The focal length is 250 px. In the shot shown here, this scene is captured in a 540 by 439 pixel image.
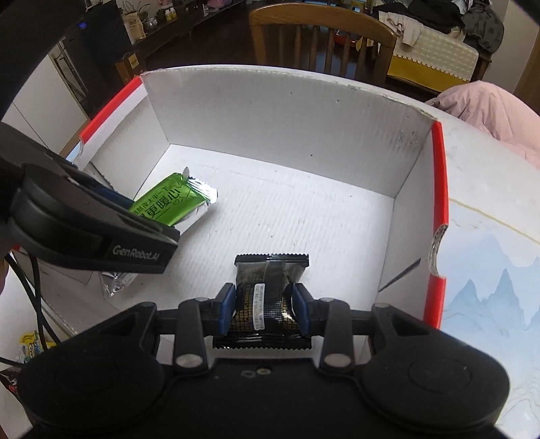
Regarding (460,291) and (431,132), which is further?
(460,291)

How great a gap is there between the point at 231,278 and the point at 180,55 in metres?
2.693

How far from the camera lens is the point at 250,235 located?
0.230 meters

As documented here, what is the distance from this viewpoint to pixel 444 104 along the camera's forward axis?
442 millimetres

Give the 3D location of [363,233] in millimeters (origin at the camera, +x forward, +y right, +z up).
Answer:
(222, 91, -3)

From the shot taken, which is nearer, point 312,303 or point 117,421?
point 117,421

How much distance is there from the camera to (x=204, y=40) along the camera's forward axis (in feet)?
7.030

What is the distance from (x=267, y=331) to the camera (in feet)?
0.405

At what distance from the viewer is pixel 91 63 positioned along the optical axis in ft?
4.313

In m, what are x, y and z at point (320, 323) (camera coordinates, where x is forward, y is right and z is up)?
(0.096, 0.022, -0.038)

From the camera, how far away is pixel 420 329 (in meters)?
0.068

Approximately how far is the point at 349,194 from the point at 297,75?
12.6 cm

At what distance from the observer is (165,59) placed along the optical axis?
1.991 metres

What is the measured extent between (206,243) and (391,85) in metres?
1.874

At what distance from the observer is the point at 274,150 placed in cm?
24.6

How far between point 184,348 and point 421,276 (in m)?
0.120

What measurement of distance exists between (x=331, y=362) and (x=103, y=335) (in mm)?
70

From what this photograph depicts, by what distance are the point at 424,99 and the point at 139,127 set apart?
1910 millimetres

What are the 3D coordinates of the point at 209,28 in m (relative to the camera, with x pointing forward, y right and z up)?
(2.349, -0.709, 2.526)

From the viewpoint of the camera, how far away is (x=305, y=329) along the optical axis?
0.101 meters

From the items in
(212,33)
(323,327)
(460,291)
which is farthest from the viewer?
(212,33)

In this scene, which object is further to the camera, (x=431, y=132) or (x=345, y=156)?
(x=345, y=156)

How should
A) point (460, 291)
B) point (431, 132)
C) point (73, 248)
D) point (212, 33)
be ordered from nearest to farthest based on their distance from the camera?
point (73, 248), point (431, 132), point (460, 291), point (212, 33)
